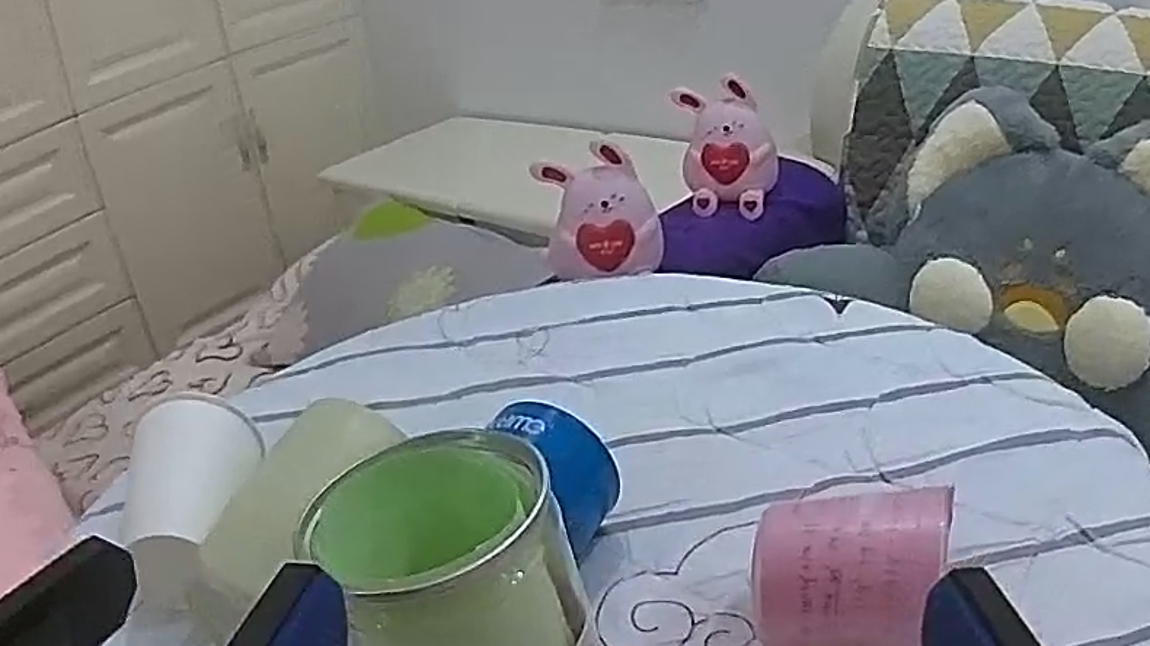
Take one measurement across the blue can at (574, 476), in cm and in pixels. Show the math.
Actual span ≈ 5.9 cm
Opposite edges: (523, 402), (603, 519)
Apparent span = sqrt((603 - 523)^2 + (519 - 402)^2) = 142 px
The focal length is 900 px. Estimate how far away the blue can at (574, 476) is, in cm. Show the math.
Depth = focal length * actual span / apparent span = 900 * 5.9 / 142 = 37.4 cm
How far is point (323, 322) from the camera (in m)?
1.377
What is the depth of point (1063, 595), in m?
0.317
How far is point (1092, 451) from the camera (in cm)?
38.8
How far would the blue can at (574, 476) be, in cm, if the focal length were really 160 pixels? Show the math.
Depth = focal length * actual span / apparent span = 160 * 5.9 / 142 = 6.6 cm
